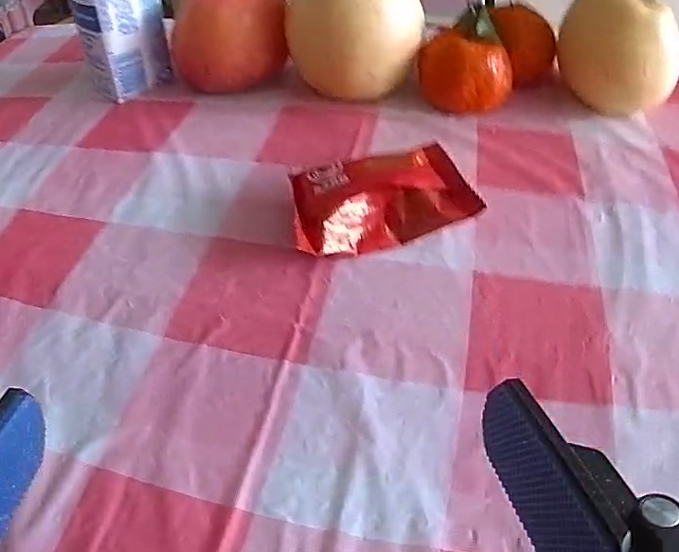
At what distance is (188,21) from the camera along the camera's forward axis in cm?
30.1

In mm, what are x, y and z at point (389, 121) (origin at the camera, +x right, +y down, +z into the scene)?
(28, -83, 308)

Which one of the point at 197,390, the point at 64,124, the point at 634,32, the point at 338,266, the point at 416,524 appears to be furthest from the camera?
the point at 64,124

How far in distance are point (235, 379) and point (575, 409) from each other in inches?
4.64

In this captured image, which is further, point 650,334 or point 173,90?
point 173,90

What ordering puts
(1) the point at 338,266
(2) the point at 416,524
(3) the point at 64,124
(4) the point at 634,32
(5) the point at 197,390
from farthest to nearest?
(3) the point at 64,124, (4) the point at 634,32, (1) the point at 338,266, (5) the point at 197,390, (2) the point at 416,524

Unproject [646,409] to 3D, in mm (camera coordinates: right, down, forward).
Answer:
(109, 48, 181)

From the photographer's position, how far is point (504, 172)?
0.897 ft

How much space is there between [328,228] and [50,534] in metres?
0.150

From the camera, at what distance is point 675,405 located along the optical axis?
0.181 m

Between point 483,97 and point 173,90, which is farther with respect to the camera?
point 173,90

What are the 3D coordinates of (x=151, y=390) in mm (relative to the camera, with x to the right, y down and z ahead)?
(-64, 41, 191)

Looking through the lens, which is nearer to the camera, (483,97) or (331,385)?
(331,385)

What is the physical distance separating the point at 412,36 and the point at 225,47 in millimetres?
104

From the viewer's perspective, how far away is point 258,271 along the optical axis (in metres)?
0.231

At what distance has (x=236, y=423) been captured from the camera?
0.183 meters

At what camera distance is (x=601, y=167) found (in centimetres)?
27.7

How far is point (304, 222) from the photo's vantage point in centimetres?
22.8

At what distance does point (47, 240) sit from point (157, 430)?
12.1 cm

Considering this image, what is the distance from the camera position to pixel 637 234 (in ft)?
0.794

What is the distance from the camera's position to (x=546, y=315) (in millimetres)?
212

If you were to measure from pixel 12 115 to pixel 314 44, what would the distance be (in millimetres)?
211
